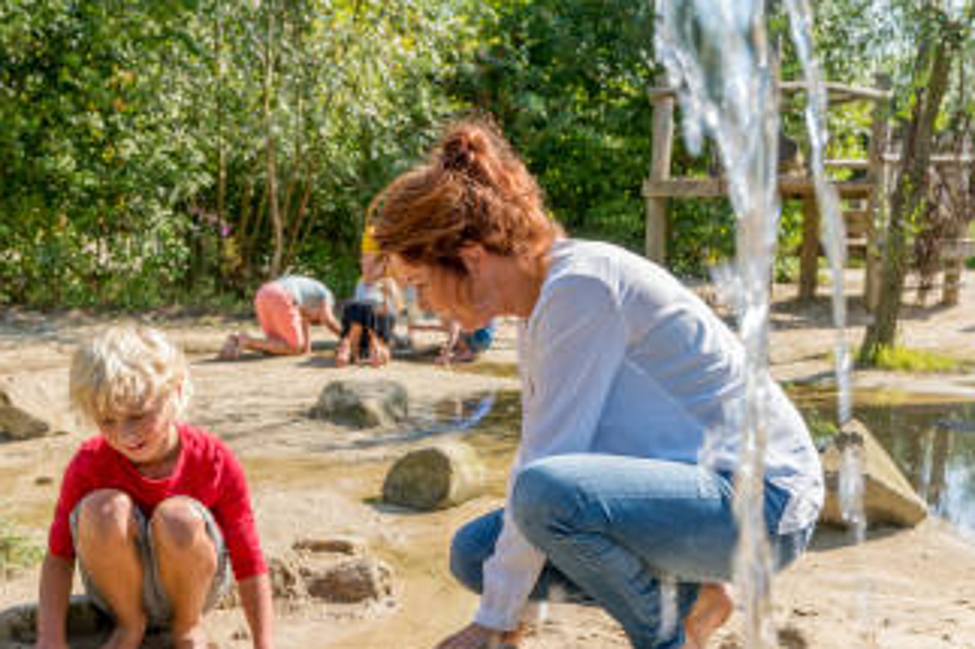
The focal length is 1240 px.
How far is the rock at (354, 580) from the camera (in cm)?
418.0
